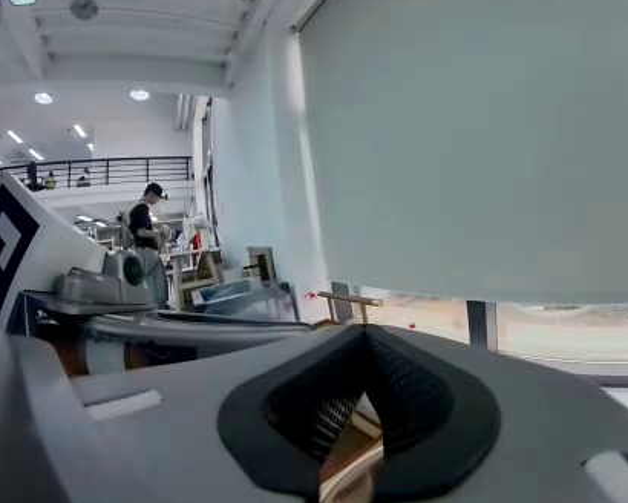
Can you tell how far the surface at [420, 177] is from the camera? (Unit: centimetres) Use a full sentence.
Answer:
The distance between the lens and the surface at [420, 177] is 78.2 cm.
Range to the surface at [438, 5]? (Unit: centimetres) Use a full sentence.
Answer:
The depth of the surface at [438, 5] is 49.4 cm.
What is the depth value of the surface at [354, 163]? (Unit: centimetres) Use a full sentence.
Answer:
The distance from the camera to the surface at [354, 163] is 108.2 cm.
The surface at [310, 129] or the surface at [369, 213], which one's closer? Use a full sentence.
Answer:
Out of the surface at [369, 213] and the surface at [310, 129], closest to the camera is the surface at [369, 213].
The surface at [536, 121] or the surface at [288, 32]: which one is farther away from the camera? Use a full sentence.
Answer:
For the surface at [536, 121] versus the surface at [288, 32], the deeper object is the surface at [288, 32].
